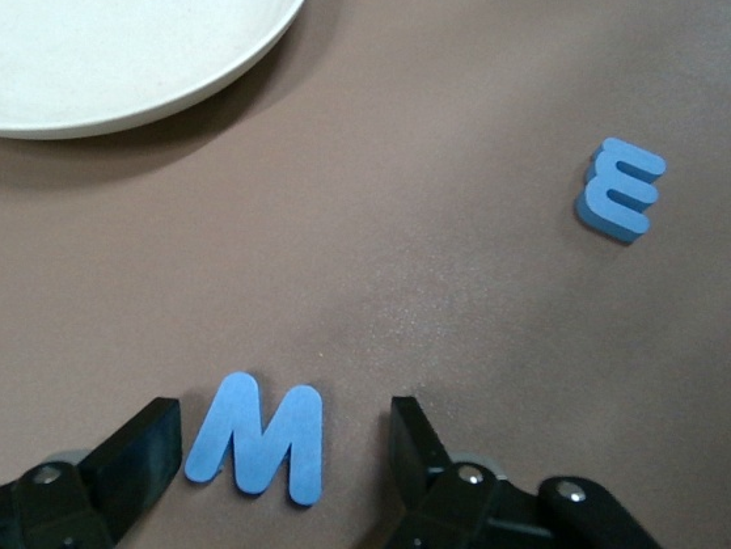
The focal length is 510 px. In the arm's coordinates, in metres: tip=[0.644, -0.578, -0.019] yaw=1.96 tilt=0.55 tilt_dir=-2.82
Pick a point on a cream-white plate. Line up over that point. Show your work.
Cream-white plate: pixel (39, 28)
Spot straight below the gripper: (283, 432)
Gap right in the image ≈ -0.104 m
Gap up in the image ≈ 0.159 m
Image right, in the arm's axes = (cos(yaw), sin(yaw)) = (cos(1.96), sin(1.96)) = (-0.379, 0.925)
Image up, in the arm's axes = (-sin(yaw), cos(yaw)) = (-0.925, -0.379)
Move = gap right × image right + gap up × image up = -0.104 × (-0.379, 0.925) + 0.159 × (-0.925, -0.379) = (-0.108, -0.156) m
New position = tip + move = (0.644, -0.578) + (-0.108, -0.156) = (0.536, -0.734) m
Length of the move = √((-0.108)² + (-0.156)²) = 0.190 m
Lined up already (within 0.02 m)? 0.190 ≥ 0.02, so no
